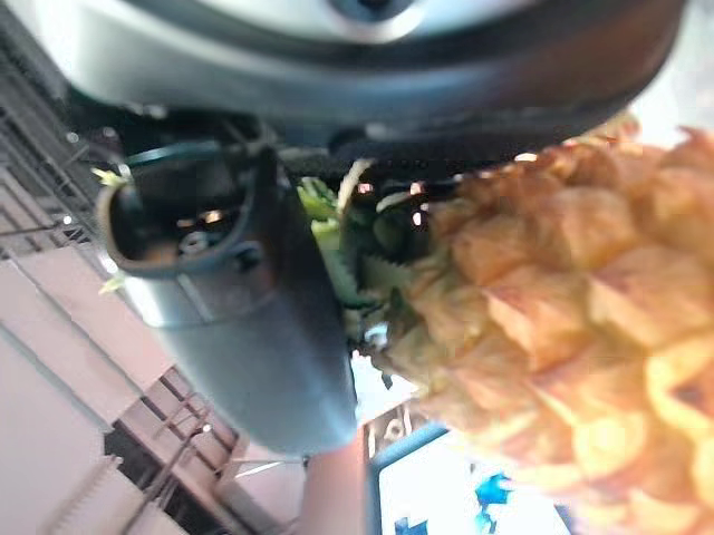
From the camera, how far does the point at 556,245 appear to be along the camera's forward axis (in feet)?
0.251

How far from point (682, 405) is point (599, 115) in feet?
0.193

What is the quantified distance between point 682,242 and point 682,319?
0.66 inches

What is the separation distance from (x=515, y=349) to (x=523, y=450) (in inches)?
0.90

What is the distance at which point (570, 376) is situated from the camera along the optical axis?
0.071m

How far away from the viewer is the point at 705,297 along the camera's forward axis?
66 millimetres

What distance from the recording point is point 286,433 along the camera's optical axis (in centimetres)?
9.1

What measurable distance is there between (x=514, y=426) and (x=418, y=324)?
3.2 centimetres

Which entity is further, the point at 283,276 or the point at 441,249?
the point at 441,249

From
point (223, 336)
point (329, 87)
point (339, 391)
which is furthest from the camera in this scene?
point (339, 391)

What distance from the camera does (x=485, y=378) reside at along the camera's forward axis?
0.078m

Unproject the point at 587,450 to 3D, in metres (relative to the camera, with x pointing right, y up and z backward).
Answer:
(0.051, -0.038, -0.072)

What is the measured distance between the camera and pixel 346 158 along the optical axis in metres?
0.062

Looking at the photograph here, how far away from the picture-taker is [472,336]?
8.2 cm

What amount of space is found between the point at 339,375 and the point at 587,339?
2.26 inches

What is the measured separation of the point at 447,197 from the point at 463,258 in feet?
0.068

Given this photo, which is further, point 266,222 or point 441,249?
point 441,249

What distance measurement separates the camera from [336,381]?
0.088 m

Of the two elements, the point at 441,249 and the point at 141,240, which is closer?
the point at 141,240

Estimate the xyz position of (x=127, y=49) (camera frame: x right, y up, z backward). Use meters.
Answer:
(-0.029, 0.030, -0.044)

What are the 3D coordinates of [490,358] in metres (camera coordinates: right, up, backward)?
(0.032, -0.019, -0.079)

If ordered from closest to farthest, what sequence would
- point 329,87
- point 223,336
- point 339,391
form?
point 329,87 < point 223,336 < point 339,391

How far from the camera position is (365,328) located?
100mm
